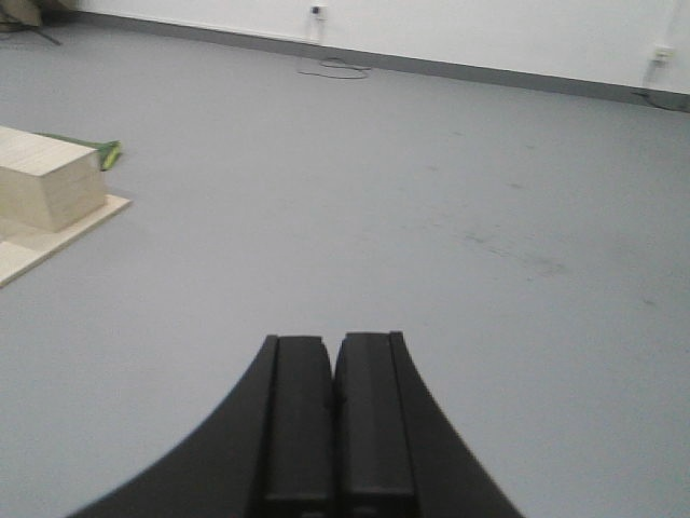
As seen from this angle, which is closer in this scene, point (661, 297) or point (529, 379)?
point (529, 379)

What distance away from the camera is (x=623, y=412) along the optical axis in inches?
48.38

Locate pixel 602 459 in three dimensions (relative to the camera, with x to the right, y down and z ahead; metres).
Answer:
(0.560, 0.466, 1.121)

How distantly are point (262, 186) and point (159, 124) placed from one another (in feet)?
2.71

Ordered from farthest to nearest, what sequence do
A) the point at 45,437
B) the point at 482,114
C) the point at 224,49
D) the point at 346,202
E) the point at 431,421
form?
the point at 224,49
the point at 482,114
the point at 346,202
the point at 45,437
the point at 431,421

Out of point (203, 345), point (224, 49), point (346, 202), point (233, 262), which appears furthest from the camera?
point (224, 49)

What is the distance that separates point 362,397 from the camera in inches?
4.69

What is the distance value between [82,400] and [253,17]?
3.24 m

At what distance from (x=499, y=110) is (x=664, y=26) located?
1026 mm

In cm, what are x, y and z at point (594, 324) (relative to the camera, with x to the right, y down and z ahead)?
(72.2, 24.6, 148.5)

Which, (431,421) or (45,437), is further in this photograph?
(45,437)

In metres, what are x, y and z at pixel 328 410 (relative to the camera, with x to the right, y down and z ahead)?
(-0.001, 0.039, 0.118)

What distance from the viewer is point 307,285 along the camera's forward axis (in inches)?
61.78

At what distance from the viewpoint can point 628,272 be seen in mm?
1704

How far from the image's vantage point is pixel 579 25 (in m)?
3.13

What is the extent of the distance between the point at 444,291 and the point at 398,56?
2422mm

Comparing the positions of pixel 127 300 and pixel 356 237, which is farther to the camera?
pixel 356 237

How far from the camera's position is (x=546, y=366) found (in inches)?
52.73

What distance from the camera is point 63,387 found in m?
1.21

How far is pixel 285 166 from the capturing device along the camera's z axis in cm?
225.7

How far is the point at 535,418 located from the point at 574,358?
0.25 meters

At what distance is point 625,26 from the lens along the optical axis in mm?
3055

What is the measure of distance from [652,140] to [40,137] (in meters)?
2.74
